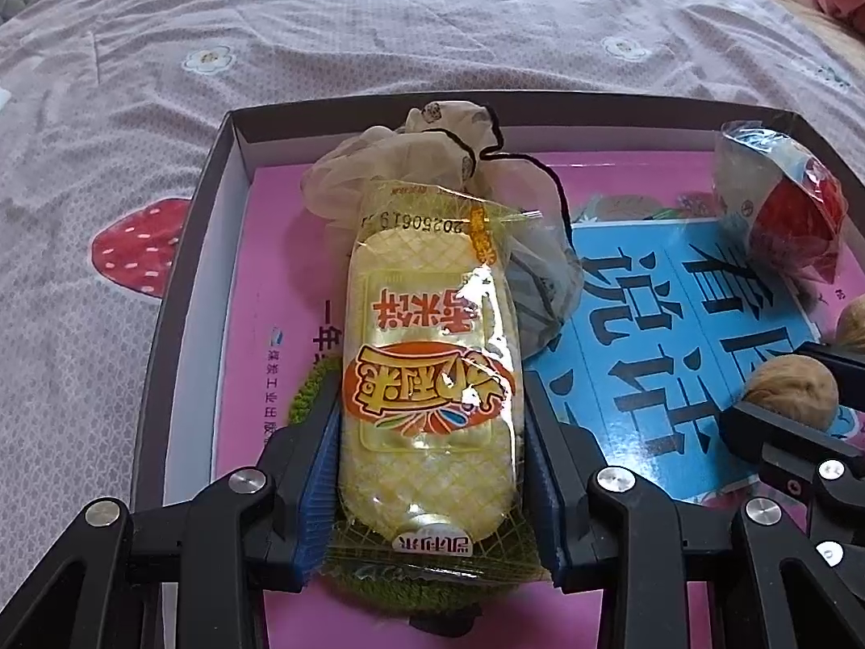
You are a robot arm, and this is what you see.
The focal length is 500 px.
- depth at the yellow snack packet located at x=432, y=427: 9.7 cm
- the yellow snack packet located at x=432, y=427 - width: 3.8 cm
- depth to the walnut located at x=796, y=387: 12.1 cm
- the yellow snack packet located at x=432, y=427 ↔ the walnut located at x=796, y=387 distance: 11.5 cm
